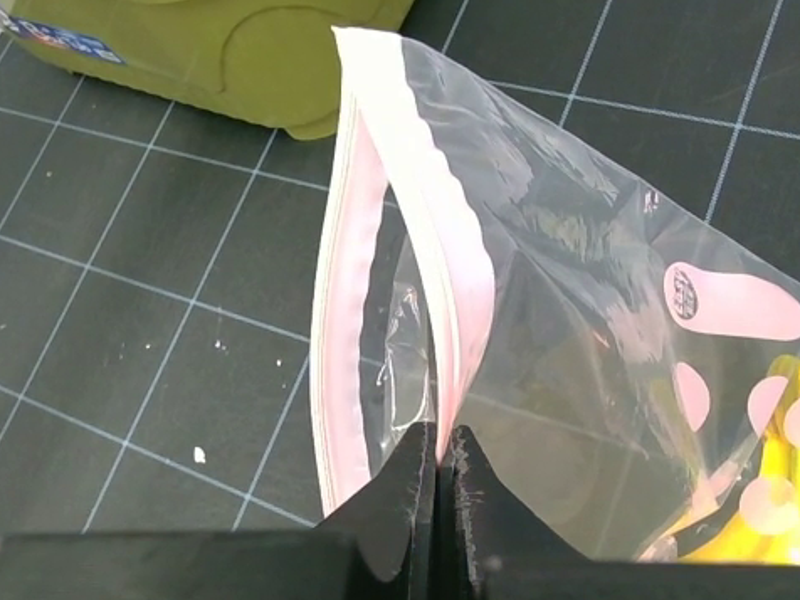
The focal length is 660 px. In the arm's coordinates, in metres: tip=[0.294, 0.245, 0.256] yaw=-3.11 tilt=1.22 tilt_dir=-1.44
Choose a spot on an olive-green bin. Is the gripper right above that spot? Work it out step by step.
Olive-green bin: pixel (231, 39)
Where the gripper would land: (550, 533)
Error right in the picture ≈ -0.154 m
Error up in the picture ≈ 0.260 m
Picture right, in the arm's axes = (cos(yaw), sin(yaw)) = (cos(-3.11), sin(-3.11)) = (-1.000, -0.032)
Picture up, in the arm's axes = (-sin(yaw), cos(yaw)) = (0.032, -1.000)
Move = error right × picture right + error up × picture up = -0.154 × (-1.000, -0.032) + 0.260 × (0.032, -1.000) = (0.162, -0.255) m
New position = tip + move = (0.294, 0.245) + (0.162, -0.255) = (0.456, -0.010) m
Distance to move = √(0.162² + (-0.255)²) = 0.302 m
Lined up (within 0.02 m)? 0.302 ≥ 0.02, so no
